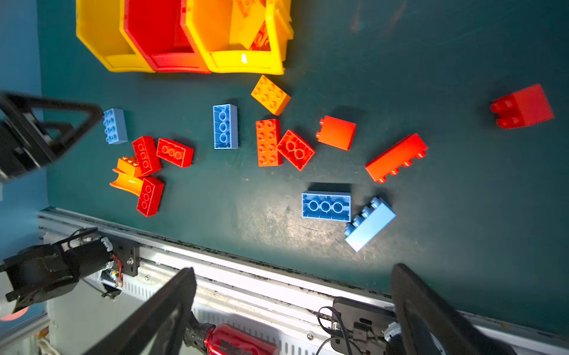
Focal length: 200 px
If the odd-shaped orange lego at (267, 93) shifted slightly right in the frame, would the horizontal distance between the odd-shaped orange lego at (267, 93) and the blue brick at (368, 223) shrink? yes
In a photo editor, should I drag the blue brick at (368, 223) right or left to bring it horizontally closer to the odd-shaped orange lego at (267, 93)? left
